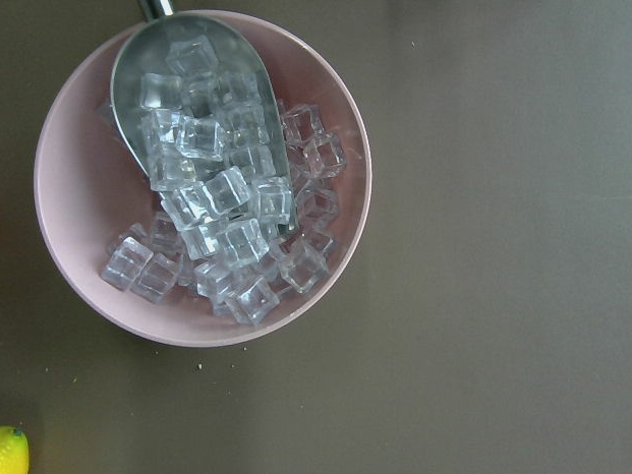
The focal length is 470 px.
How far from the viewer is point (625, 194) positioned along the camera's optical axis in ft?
1.191

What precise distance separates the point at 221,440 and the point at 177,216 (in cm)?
18.4

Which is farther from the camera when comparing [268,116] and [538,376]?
[538,376]

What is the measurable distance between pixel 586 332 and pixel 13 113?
0.482 m

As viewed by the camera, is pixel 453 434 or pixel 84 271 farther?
pixel 453 434

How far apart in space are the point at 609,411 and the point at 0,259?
19.06 inches

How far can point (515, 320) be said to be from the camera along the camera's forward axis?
360mm

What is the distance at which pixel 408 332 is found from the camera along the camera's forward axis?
36.1 centimetres

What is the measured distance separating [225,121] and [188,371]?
19.5 centimetres

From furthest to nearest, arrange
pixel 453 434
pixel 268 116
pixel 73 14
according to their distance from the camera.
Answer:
pixel 73 14 > pixel 453 434 > pixel 268 116

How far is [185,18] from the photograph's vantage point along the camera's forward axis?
10.45 inches

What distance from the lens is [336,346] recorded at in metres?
0.361

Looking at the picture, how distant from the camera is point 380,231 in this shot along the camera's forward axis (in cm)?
36.5

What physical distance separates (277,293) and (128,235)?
4.44 inches

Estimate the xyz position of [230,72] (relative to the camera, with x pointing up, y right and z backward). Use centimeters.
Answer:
(10.0, -5.2, -28.4)

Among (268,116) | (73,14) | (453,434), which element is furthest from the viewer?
(73,14)

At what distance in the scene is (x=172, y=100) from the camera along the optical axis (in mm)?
285

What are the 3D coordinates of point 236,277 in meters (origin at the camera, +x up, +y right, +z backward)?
(-0.024, -0.048, -0.286)

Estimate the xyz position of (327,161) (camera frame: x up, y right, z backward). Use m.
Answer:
(0.051, 0.008, -0.316)

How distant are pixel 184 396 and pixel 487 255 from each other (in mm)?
257

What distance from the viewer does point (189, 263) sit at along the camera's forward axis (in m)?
0.307

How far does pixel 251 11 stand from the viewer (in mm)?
376
